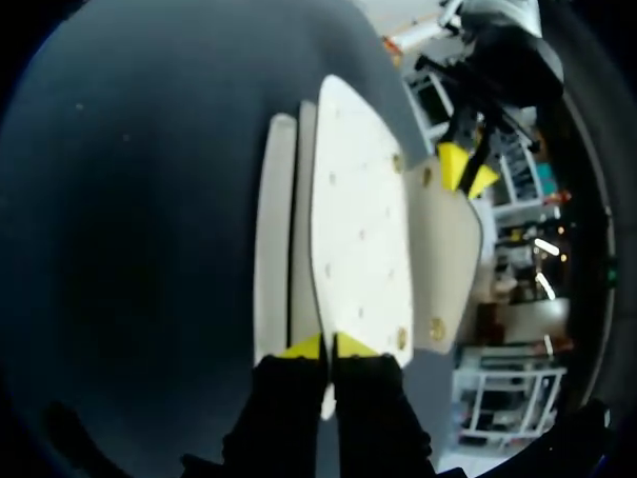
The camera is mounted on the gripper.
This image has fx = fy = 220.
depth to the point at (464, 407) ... 188.3 centimeters
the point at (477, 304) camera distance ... 316.8 centimeters
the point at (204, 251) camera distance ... 11.6 centimeters
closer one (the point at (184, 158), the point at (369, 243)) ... The point at (184, 158)
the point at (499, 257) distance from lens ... 293.6 centimeters
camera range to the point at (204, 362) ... 10.2 centimeters
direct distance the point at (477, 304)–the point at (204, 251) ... 437.3 centimeters
